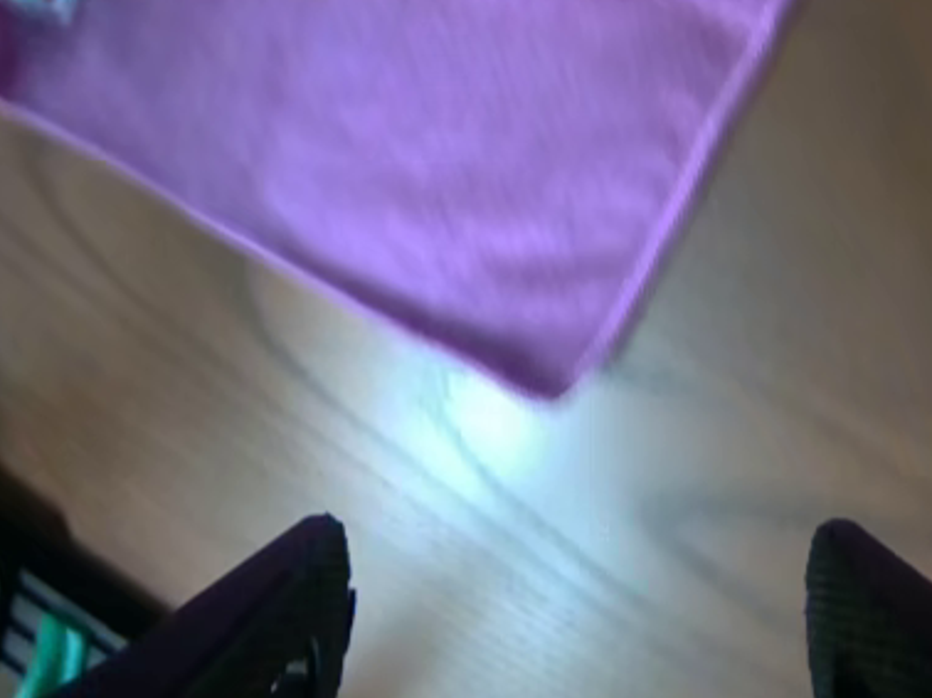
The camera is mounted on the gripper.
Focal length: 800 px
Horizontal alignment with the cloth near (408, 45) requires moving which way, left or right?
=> left
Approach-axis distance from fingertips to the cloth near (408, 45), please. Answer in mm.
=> 210
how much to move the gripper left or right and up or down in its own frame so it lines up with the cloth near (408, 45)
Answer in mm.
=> 57 to the left; 32 up
